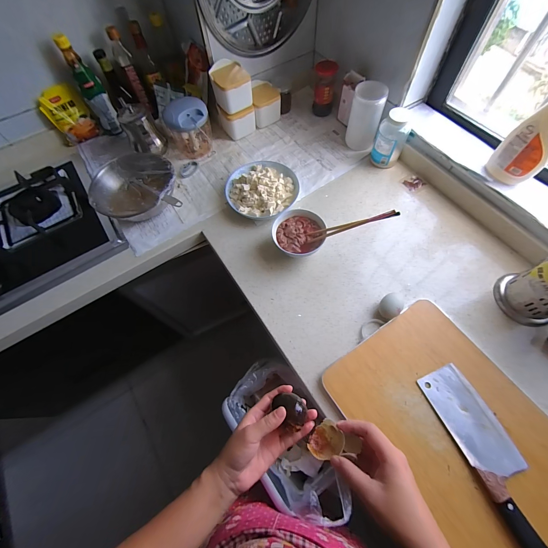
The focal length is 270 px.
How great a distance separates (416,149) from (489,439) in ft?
2.224

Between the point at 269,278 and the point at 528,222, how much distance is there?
594mm

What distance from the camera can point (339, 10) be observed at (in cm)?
73.3

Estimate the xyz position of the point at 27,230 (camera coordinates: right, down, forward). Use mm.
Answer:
(-689, -123, 754)

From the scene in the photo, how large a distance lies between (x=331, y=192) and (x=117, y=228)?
1.943ft

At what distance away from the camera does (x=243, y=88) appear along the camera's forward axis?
73.7cm

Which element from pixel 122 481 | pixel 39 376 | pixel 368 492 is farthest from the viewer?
pixel 122 481

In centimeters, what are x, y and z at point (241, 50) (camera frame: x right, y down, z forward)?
(-9.2, -63.4, 76.4)

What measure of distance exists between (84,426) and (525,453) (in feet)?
5.160

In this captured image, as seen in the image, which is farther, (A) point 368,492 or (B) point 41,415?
(B) point 41,415

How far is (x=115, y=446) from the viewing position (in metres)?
1.277

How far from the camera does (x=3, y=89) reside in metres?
0.778

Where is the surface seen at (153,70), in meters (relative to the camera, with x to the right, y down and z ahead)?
(-0.375, -0.634, 0.841)

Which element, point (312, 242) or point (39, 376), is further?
point (39, 376)

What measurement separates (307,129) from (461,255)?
57.9 centimetres

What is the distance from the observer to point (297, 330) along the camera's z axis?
1.912 ft

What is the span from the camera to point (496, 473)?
17.24 inches

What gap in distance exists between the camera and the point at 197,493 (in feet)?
1.076

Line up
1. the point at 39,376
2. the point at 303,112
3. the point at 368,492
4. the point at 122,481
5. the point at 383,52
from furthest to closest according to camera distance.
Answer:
the point at 122,481, the point at 39,376, the point at 303,112, the point at 383,52, the point at 368,492

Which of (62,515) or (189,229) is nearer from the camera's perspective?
(189,229)

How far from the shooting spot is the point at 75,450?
1.227 meters

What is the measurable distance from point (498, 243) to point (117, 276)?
933 mm

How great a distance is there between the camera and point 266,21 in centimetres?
74.5
